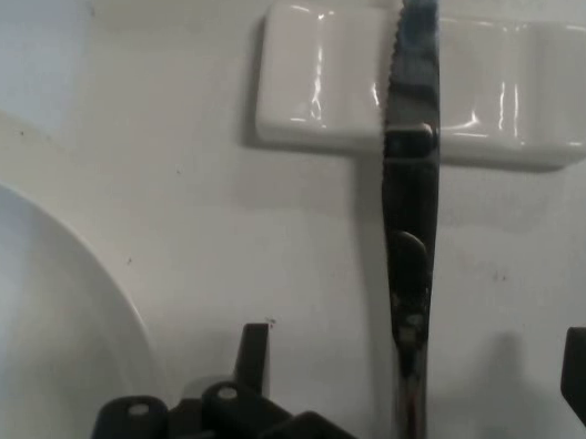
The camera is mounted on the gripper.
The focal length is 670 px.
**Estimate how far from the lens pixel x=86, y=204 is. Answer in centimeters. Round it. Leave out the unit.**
22

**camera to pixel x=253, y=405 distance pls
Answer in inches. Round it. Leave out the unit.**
5

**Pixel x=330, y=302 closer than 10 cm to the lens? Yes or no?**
no

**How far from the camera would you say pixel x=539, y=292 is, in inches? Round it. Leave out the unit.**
9

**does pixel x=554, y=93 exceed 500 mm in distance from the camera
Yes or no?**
no

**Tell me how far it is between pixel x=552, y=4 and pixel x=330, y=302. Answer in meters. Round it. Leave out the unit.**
0.12

